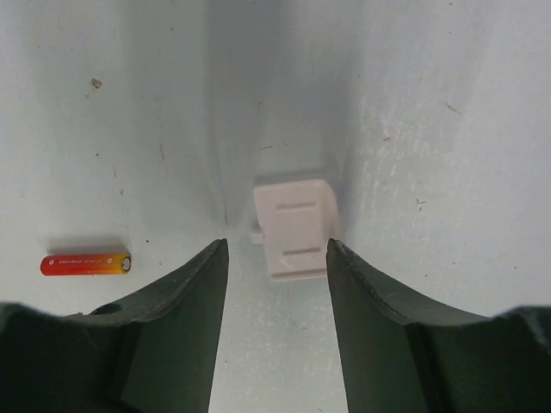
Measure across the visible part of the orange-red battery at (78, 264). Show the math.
Real span ≈ 4.5 cm
Edges: (40, 265), (130, 263)
Span in pixels = √((130 - 40)² + (265 - 263)²) = 90 px
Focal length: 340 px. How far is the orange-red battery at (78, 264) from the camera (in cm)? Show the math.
Depth = focal length × real span / span in pixels = 340 × 4.5 / 90 = 17.0 cm
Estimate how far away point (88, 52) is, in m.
0.131
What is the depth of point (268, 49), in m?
0.126
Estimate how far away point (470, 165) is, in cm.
13.7
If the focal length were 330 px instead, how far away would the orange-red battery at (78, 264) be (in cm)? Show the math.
Depth = focal length × real span / span in pixels = 330 × 4.5 / 90 = 16.5 cm
